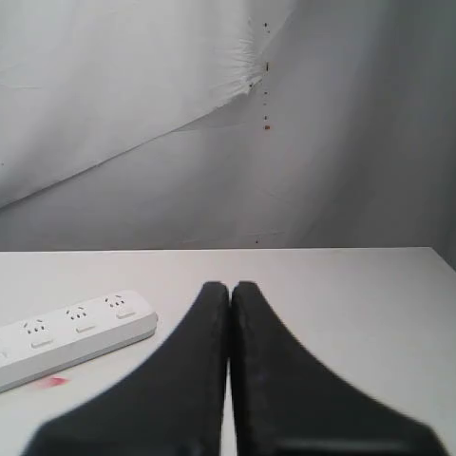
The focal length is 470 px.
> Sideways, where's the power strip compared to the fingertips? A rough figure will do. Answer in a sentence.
With respect to the gripper tips, the lateral displacement of the power strip is 19 centimetres left.
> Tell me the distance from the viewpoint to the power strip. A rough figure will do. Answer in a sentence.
The power strip appears at a camera distance of 45 centimetres.
